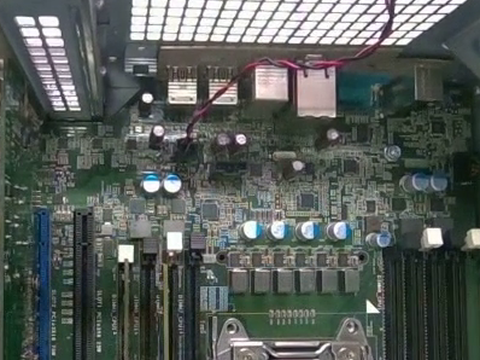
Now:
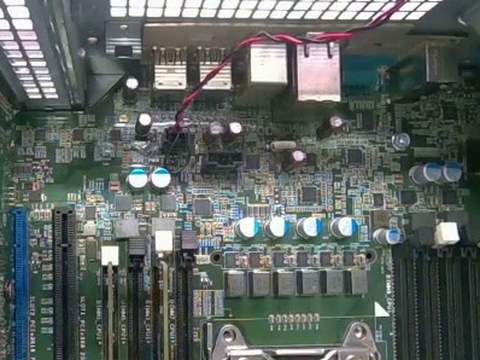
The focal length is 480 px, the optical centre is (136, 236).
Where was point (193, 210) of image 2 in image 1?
[201, 214]
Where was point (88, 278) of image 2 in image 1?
[105, 274]
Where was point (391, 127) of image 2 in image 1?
[383, 140]
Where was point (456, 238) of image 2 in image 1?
[440, 242]
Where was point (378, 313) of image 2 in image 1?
[369, 310]
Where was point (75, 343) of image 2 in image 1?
[92, 333]
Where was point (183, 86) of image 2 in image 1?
[194, 101]
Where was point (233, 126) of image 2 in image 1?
[238, 137]
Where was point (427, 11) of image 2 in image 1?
[414, 38]
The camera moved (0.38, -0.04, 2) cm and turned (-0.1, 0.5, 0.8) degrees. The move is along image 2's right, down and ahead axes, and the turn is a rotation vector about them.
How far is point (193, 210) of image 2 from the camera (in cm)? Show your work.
In image 1: (201, 214)
Lens distortion: small
With the camera's turn undone = (201, 214) rotated by (0.1, -0.5, -0.8) degrees = (196, 212)
Shift in x = 196 - 193 = 3 px, too small to triangulate
Depth ≈ 20.3 cm
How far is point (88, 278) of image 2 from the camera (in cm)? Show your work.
In image 1: (105, 274)
Lens distortion: small
With the camera's turn undone = (105, 274) rotated by (0.1, -0.5, -0.8) degrees = (101, 274)
Shift in x = 101 - 88 = 13 px
Pixels from centre = 101 - 136 = -35 px
Depth = (focal length * move right - pixels from centre * move ahead) / shift = (480 * 0.38 - (-35) * 2) / 13 = (182.4 - (-70)) / 13 = 252.4 / 13 = 19.4 cm
